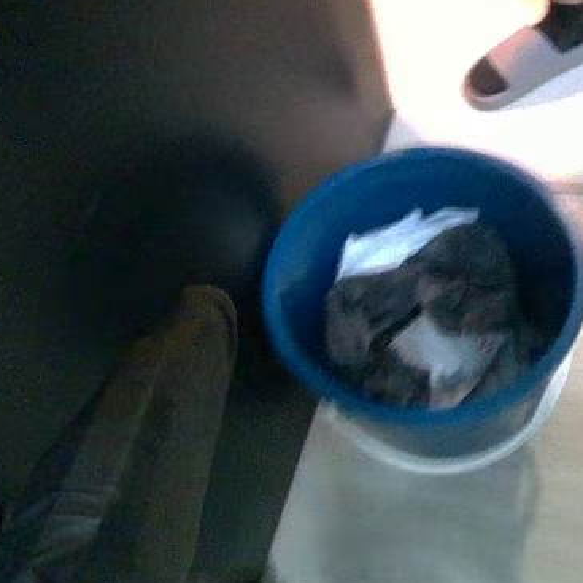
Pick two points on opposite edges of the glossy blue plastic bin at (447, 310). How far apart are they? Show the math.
Real span: about 28.1 cm
Edges: (270, 253), (571, 350)
Apparent span = sqrt((571 - 270)^2 + (350 - 253)^2) = 316 px
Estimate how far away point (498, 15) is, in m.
1.151
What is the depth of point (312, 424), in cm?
79.4
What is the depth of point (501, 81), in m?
1.000
